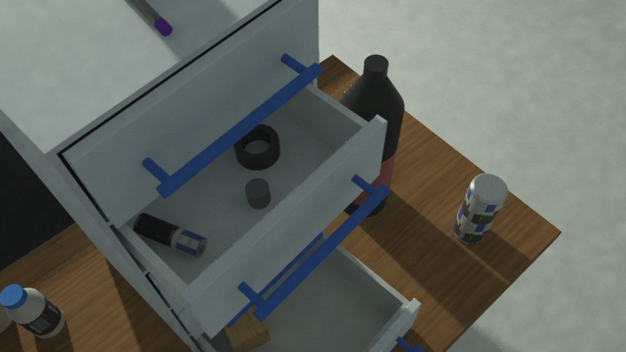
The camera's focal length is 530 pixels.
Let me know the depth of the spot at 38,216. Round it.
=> The camera is 51 inches from the spot at 38,216.
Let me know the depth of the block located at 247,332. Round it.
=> The camera is 28 inches from the block located at 247,332.
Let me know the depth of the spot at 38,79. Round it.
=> The camera is 15 inches from the spot at 38,79.
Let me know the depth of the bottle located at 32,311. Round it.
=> The camera is 28 inches from the bottle located at 32,311.
